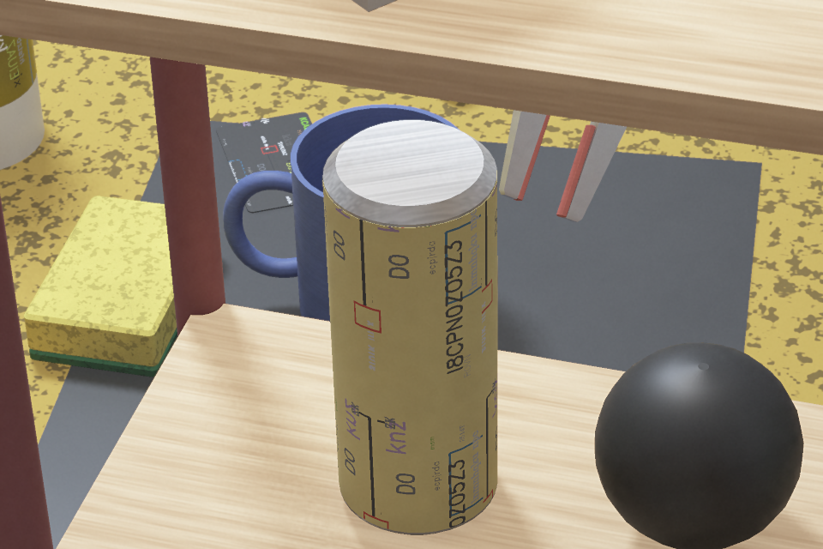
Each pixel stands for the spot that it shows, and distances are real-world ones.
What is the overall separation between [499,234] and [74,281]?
23.2 centimetres

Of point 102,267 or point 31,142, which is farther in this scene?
point 31,142

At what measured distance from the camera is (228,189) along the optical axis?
1.40 metres

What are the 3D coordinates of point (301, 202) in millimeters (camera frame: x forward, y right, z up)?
(1250, -54, 35)

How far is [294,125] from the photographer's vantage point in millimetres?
1444

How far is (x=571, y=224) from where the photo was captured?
4.481ft

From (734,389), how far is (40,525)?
0.721 feet

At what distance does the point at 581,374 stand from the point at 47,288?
18.14 inches

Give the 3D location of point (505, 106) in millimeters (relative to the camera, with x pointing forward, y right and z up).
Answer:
(645, 24, 43)

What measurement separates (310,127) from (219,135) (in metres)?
0.17

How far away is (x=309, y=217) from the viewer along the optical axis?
4.093 feet

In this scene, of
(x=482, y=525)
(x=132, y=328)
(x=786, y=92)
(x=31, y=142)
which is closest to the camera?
(x=786, y=92)

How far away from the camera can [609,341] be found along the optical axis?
1286 mm

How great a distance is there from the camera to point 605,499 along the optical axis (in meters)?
0.84

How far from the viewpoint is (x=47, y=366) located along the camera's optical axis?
4.204 ft

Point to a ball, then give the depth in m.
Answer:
[699, 446], 0.779 m

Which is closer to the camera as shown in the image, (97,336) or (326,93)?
(97,336)

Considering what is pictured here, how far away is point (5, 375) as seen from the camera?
29.42 inches
